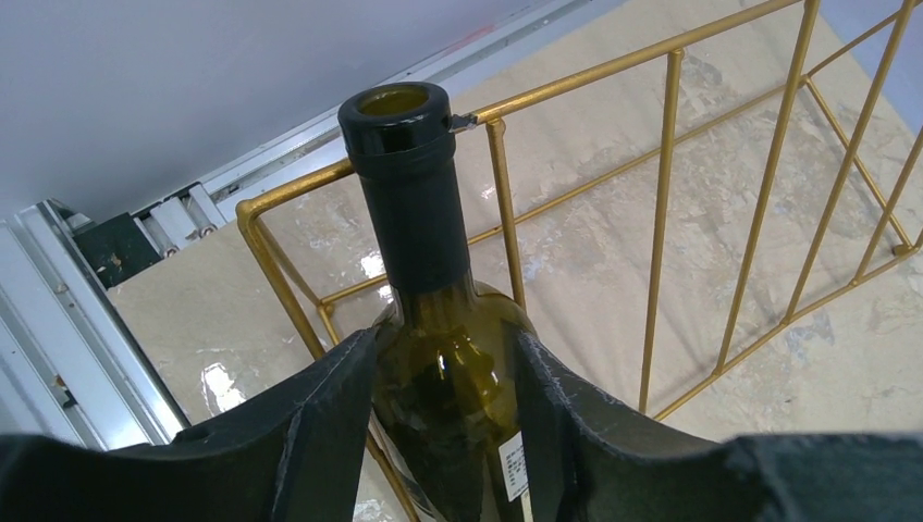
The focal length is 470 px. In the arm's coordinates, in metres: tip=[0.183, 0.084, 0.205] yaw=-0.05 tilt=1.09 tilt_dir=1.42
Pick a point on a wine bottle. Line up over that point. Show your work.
Wine bottle: pixel (443, 396)
Where the gripper would land: (443, 341)
Gap right in the picture ≈ 0.001 m
Gap up in the picture ≈ -0.017 m
Picture right, in the arm's axes = (cos(yaw), sin(yaw)) = (cos(-0.05), sin(-0.05)) = (0.999, -0.050)
Picture up, in the arm's axes = (-sin(yaw), cos(yaw)) = (0.050, 0.999)
Move = gap right × picture right + gap up × picture up = 0.001 × (0.999, -0.050) + (-0.017) × (0.050, 0.999) = (0.000, -0.017) m
Target = tip + move = (0.183, 0.084) + (0.000, -0.017) = (0.183, 0.067) m
Length of the move = √(0.000² + (-0.017)²) = 0.017 m
Lined up before moving (within 0.02 m)? 0.017 < 0.02, so yes
